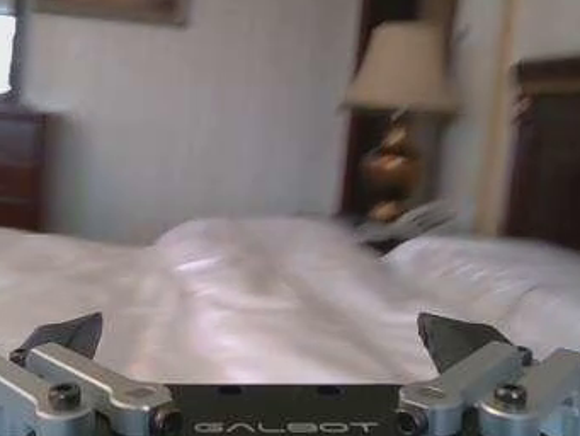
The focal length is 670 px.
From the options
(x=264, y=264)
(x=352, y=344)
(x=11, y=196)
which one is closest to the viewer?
(x=352, y=344)

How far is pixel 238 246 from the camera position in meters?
1.388

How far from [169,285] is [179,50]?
254.6cm

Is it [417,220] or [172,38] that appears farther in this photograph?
[172,38]

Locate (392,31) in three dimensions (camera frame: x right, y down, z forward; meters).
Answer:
(0.370, -0.678, 2.409)

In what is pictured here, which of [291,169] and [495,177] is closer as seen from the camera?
[495,177]

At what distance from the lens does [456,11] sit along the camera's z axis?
2.585 metres

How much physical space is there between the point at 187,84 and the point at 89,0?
677 millimetres

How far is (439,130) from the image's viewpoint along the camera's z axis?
2.663m

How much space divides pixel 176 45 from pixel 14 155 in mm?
1071

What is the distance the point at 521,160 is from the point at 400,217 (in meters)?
0.573

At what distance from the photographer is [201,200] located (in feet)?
12.035

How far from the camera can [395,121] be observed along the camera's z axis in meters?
2.503

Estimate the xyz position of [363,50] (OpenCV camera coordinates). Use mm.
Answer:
(399, -919, 3625)

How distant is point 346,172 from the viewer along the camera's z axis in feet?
12.216

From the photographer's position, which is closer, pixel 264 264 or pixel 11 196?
pixel 264 264

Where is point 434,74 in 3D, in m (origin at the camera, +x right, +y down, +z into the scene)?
(0.509, -0.511, 2.370)

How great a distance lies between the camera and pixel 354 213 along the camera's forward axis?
3.702m

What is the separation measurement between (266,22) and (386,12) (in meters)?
0.653

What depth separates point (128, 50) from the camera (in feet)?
11.302

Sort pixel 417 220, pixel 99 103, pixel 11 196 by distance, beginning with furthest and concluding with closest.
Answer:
pixel 99 103
pixel 11 196
pixel 417 220

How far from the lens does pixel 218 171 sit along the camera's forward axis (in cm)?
366.6

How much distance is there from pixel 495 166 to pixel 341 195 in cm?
159.7
